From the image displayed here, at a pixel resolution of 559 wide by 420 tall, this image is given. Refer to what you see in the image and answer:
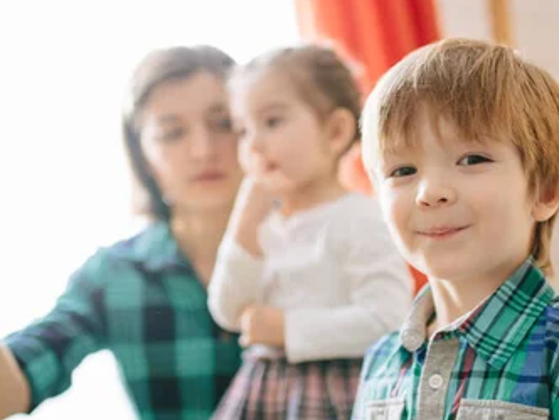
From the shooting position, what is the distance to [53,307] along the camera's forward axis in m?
1.22

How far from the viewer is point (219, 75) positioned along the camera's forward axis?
124 centimetres

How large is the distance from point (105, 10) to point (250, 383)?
0.73 meters

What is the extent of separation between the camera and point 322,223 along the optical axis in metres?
1.11

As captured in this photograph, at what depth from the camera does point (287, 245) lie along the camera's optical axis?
3.73 feet

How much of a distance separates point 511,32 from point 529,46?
0.36 metres

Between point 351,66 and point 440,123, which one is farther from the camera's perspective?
point 351,66

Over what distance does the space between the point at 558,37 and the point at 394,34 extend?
1.19m

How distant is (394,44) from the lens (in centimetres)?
154

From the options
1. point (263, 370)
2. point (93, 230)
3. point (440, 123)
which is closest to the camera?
point (440, 123)

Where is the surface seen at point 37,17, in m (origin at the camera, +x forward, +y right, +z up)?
(1.46, -0.40, 0.32)

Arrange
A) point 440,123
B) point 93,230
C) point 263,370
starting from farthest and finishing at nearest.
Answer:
point 93,230
point 263,370
point 440,123

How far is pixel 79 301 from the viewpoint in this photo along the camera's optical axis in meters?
1.22

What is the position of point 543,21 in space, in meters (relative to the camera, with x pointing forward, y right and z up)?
(2.53, 0.76, 0.54)

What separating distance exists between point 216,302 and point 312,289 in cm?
13

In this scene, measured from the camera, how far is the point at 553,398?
74 centimetres

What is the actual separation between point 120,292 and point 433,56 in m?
0.61

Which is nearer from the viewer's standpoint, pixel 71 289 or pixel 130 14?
pixel 71 289

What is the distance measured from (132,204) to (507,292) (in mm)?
661

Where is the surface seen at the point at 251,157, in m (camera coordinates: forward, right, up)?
(1.14, -0.04, 0.07)

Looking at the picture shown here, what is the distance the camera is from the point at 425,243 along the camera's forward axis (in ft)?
2.62

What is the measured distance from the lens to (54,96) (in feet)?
4.80

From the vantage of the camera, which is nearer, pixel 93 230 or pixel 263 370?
pixel 263 370
